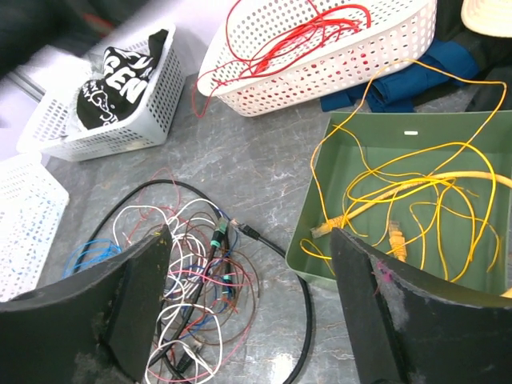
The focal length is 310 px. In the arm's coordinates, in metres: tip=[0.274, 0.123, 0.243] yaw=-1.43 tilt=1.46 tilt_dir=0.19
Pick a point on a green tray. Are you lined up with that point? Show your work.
Green tray: pixel (379, 131)
Going straight down, the gripper lands at: (345, 322)
Offset right in the picture ≈ 0.081 m
Offset up in the picture ≈ 0.203 m
Picture right, in the arm's axes = (cos(yaw), sin(yaw)) = (cos(-1.43), sin(-1.43)) = (0.140, -0.990)
Picture up, in the arm's axes = (-sin(yaw), cos(yaw)) = (0.990, 0.140)
Move = offset right × picture right + offset up × picture up = 0.081 × (0.140, -0.990) + 0.203 × (0.990, 0.140) = (0.212, -0.052) m
Goal = tip + move = (0.274, 0.123) + (0.212, -0.052) = (0.486, 0.071) m
Distance to move = √(0.212² + (-0.052)²) = 0.218 m
Lined up (within 0.02 m)? 0.218 ≥ 0.02, so no
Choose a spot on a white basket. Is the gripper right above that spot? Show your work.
White basket: pixel (401, 32)
Going straight down, the gripper lands at: (345, 322)
Offset right in the picture ≈ 0.126 m
Offset up in the picture ≈ 0.262 m
Picture right, in the arm's axes = (cos(yaw), sin(yaw)) = (cos(-1.43), sin(-1.43)) = (0.140, -0.990)
Picture up, in the arm's axes = (-sin(yaw), cos(yaw)) = (0.990, 0.140)
Move = offset right × picture right + offset up × picture up = 0.126 × (0.140, -0.990) + 0.262 × (0.990, 0.140) = (0.277, -0.088) m
Goal = tip + move = (0.274, 0.123) + (0.277, -0.088) = (0.551, 0.035) m
Distance to move = √(0.277² + (-0.088)²) = 0.291 m
Lined up (within 0.02 m)? 0.291 ≥ 0.02, so no
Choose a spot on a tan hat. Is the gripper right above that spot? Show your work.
Tan hat: pixel (486, 16)
Going straight down, the gripper lands at: (345, 322)
Offset right in the picture ≈ 0.209 m
Offset up in the picture ≈ 0.267 m
Picture right, in the arm's axes = (cos(yaw), sin(yaw)) = (cos(-1.43), sin(-1.43)) = (0.140, -0.990)
Picture up, in the arm's axes = (-sin(yaw), cos(yaw)) = (0.990, 0.140)
Move = offset right × picture right + offset up × picture up = 0.209 × (0.140, -0.990) + 0.267 × (0.990, 0.140) = (0.294, -0.170) m
Goal = tip + move = (0.274, 0.123) + (0.294, -0.170) = (0.568, -0.047) m
Distance to move = √(0.294² + (-0.170)²) = 0.340 m
Lined up (within 0.02 m)? 0.340 ≥ 0.02, so no
